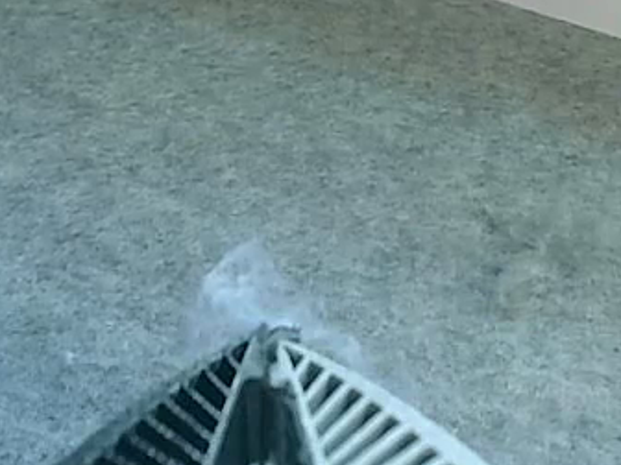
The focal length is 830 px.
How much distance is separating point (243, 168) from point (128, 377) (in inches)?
4.48

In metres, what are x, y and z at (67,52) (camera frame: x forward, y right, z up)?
(0.407, -0.118, 0.088)

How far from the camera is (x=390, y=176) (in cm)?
35.5

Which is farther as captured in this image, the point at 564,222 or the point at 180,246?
the point at 564,222

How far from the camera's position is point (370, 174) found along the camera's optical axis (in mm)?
356

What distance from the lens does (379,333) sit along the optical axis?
0.957 feet

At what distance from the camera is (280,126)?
37.6cm

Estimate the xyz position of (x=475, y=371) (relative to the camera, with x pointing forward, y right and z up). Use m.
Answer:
(0.283, 0.056, -0.047)

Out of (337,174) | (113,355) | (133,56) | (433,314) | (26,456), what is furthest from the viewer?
(133,56)

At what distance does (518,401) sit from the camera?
27.5 centimetres

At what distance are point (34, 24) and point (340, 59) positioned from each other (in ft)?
0.51

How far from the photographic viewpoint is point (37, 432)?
255mm

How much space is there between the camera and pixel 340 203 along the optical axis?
13.40 inches

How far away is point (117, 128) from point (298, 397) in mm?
272

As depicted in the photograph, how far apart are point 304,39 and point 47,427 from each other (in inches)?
9.79

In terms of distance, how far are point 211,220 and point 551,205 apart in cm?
14.2

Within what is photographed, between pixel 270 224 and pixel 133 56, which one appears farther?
pixel 133 56

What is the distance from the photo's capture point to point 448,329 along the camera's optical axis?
29.5 centimetres

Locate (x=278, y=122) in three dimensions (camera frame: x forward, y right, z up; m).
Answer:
(0.378, -0.015, 0.050)

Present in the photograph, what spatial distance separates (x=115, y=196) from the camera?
0.33 m

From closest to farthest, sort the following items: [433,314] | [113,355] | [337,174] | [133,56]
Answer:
[113,355]
[433,314]
[337,174]
[133,56]

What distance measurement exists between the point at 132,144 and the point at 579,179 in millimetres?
195

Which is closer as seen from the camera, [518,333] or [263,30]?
[518,333]
